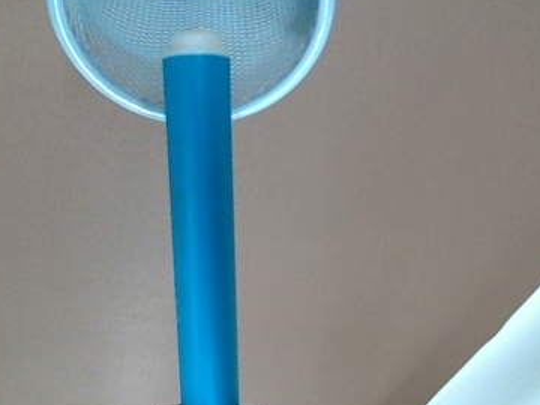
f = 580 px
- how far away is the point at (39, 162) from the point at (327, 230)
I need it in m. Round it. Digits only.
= 0.19
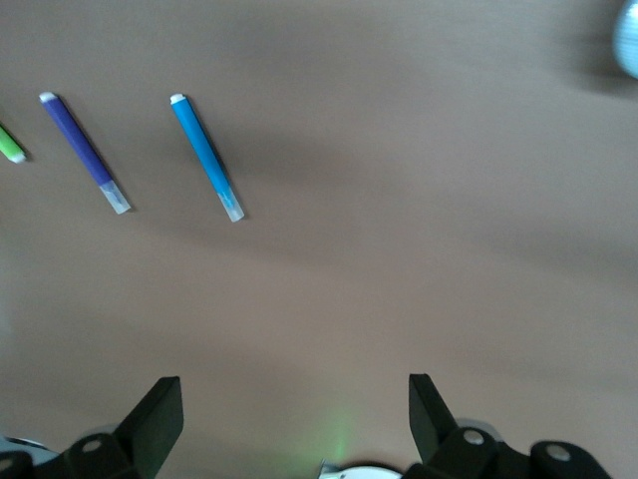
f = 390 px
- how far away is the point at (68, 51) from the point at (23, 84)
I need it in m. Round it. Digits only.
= 0.07
